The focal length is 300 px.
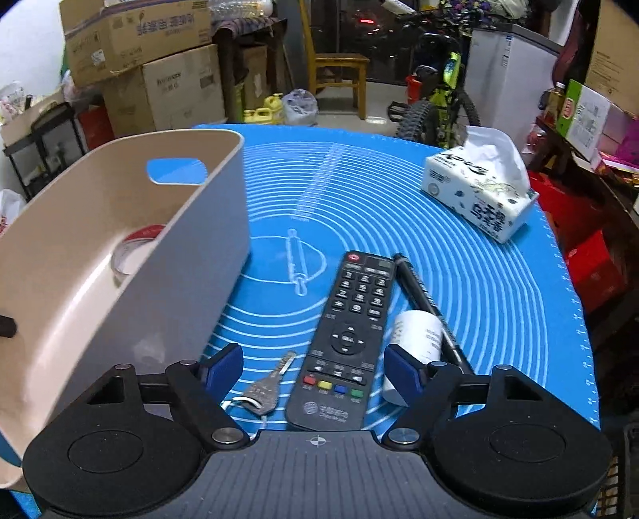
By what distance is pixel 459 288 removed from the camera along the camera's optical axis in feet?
0.848

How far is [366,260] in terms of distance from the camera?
262 mm

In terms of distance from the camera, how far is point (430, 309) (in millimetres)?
228

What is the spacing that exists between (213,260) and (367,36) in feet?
10.199

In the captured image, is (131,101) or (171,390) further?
(131,101)

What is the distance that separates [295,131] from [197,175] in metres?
0.205

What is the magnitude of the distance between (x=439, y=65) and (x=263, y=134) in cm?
60.5

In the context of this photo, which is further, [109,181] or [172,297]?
[109,181]

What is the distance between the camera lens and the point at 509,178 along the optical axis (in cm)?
28.4

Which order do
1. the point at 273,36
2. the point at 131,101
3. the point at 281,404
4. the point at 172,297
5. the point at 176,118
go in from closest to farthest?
the point at 172,297, the point at 281,404, the point at 131,101, the point at 176,118, the point at 273,36

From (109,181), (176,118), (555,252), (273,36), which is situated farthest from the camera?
(273,36)

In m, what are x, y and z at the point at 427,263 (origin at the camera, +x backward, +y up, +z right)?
(-0.280, 0.018, 0.106)

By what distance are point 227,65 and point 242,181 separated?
1.106 metres

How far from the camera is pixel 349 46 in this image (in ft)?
7.402

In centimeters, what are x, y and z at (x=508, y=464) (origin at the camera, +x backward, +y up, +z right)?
(-4.1, -3.6, 3.7)

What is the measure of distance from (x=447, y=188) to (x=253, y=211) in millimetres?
233

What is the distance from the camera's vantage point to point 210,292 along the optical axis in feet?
0.658

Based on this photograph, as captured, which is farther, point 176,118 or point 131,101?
point 176,118

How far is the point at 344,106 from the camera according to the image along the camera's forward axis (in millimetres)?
1963

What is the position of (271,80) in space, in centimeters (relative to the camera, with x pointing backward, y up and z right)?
(-144.0, 117.0, -27.6)

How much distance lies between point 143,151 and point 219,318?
192mm

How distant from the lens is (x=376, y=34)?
2110mm

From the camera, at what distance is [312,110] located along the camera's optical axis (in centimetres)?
153.2
